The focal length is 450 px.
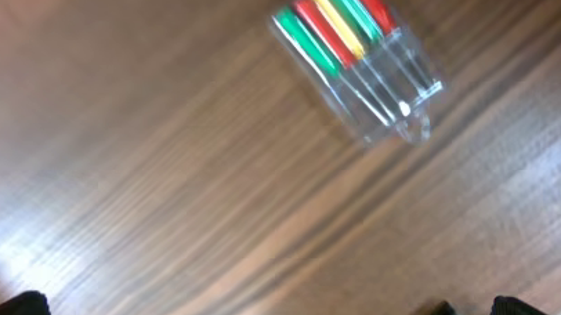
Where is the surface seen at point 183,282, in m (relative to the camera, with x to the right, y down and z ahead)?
(-0.072, 0.092, 0.331)

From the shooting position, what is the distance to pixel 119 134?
1.048 feet

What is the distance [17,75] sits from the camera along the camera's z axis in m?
0.316

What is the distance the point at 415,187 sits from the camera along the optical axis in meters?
0.318

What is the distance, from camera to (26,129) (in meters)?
0.321

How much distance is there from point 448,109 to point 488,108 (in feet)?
0.089

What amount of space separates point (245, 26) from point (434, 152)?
158 mm

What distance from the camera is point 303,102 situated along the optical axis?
1.026 ft

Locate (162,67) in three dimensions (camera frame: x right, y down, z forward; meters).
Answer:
(-0.083, -0.064, 0.313)

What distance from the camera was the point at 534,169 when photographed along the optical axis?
1.029ft

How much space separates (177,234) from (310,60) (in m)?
0.156

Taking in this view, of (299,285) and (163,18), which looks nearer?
(163,18)

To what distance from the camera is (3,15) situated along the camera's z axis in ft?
1.024

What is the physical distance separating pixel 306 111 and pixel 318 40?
1.92 inches

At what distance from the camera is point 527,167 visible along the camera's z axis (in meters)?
0.314

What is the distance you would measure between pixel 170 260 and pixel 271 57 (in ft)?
0.539

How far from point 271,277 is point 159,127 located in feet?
0.443

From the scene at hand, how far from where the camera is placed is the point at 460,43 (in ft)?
1.001

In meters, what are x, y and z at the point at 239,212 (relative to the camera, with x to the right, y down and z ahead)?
(-0.030, 0.039, 0.323)
